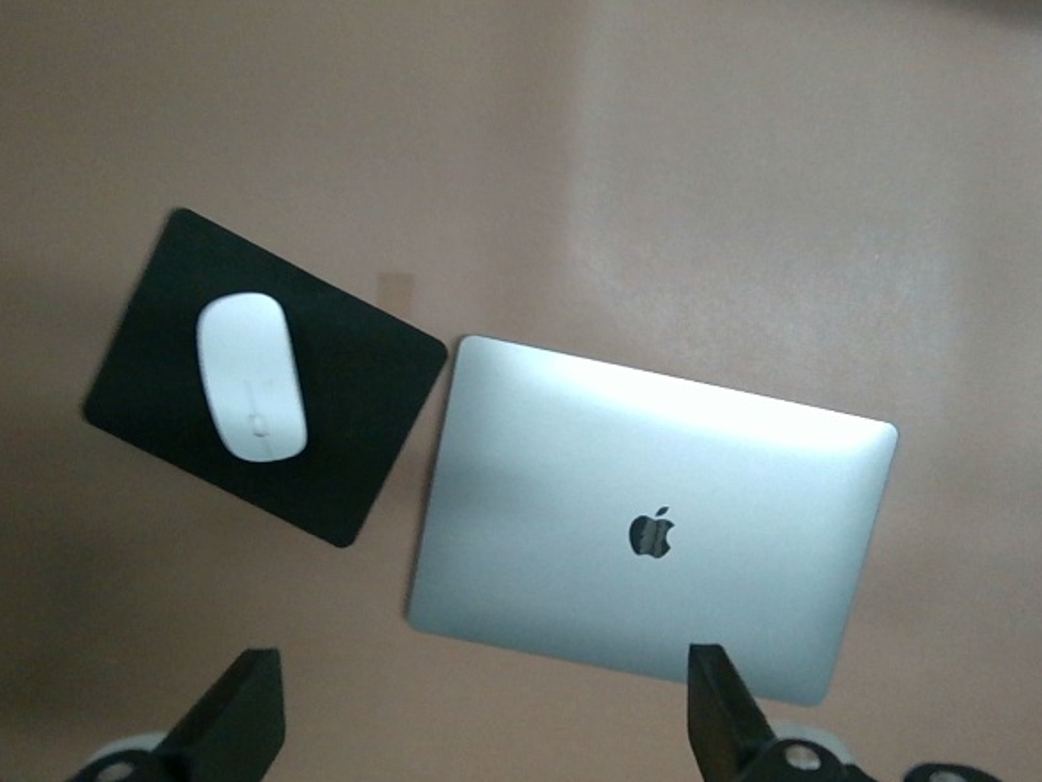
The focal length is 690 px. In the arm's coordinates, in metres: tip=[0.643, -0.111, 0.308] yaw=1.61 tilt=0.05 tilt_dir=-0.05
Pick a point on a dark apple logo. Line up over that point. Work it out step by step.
Dark apple logo: pixel (646, 530)
Where the gripper would land: (518, 430)
Offset right in the image ≈ 0.086 m
Offset up in the image ≈ -0.071 m
Image right, in the arm's axes = (cos(yaw), sin(yaw)) = (cos(1.61), sin(1.61)) = (-0.039, 0.999)
Image up, in the arm's axes = (-sin(yaw), cos(yaw)) = (-0.999, -0.039)
Move = offset right * image right + offset up * image up = 0.086 * (-0.039, 0.999) + (-0.071) * (-0.999, -0.039) = (0.068, 0.089) m
New position = tip + move = (0.643, -0.111) + (0.068, 0.089) = (0.711, -0.022) m
Length of the move = sqrt(0.068^2 + 0.089^2) = 0.112 m
Lined up already (within 0.02 m)? 0.112 >= 0.02, so no
